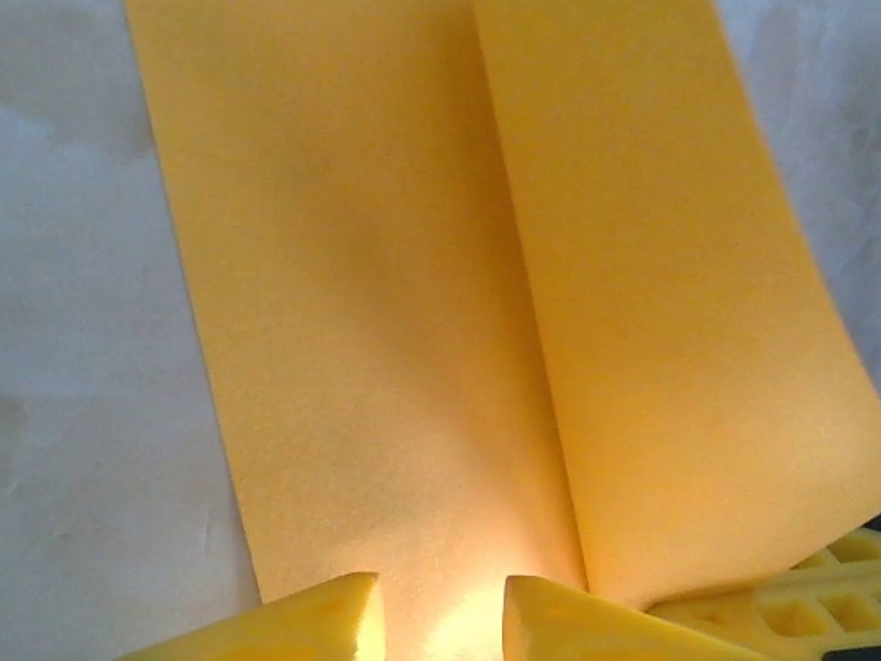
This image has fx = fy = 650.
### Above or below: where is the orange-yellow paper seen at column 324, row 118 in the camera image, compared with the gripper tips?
above

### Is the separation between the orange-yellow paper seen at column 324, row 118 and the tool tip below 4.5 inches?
yes

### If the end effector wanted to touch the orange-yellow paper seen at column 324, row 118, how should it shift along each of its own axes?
left by 0.6 inches, then up by 2.6 inches, then forward by 0.8 inches

